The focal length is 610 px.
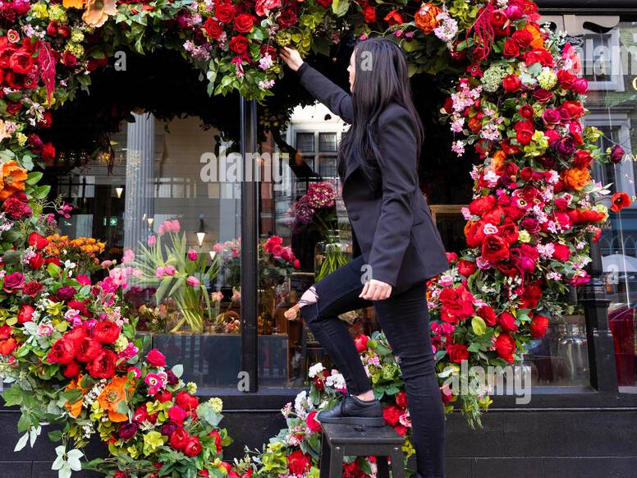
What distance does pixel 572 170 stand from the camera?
353 centimetres

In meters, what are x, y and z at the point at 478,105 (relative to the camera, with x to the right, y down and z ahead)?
(0.90, -0.76, 3.58)

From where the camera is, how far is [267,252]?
485 cm

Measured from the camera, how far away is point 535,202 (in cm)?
346

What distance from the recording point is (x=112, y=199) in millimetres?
4950

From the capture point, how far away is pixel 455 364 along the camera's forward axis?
3.37 metres

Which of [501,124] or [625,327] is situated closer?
[501,124]

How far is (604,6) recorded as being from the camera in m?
5.06

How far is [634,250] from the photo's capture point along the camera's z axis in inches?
206

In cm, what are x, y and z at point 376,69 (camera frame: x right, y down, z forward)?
(26, -77, 281)

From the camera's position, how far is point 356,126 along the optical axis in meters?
2.94

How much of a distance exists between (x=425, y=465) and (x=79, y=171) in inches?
139

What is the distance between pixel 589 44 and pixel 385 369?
141 inches

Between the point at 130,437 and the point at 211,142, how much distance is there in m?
2.67

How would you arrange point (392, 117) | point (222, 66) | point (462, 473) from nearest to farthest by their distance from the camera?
point (392, 117)
point (222, 66)
point (462, 473)

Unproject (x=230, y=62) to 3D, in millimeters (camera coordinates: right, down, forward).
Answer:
(-495, -985, 3352)

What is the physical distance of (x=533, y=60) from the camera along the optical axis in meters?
3.48

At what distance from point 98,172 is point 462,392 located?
3.30 metres

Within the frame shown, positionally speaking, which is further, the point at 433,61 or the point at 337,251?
the point at 337,251

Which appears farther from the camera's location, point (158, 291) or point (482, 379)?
point (158, 291)

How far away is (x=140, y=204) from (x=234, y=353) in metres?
1.48

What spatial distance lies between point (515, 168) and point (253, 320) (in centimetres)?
211

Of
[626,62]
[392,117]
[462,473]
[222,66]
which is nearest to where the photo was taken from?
[392,117]
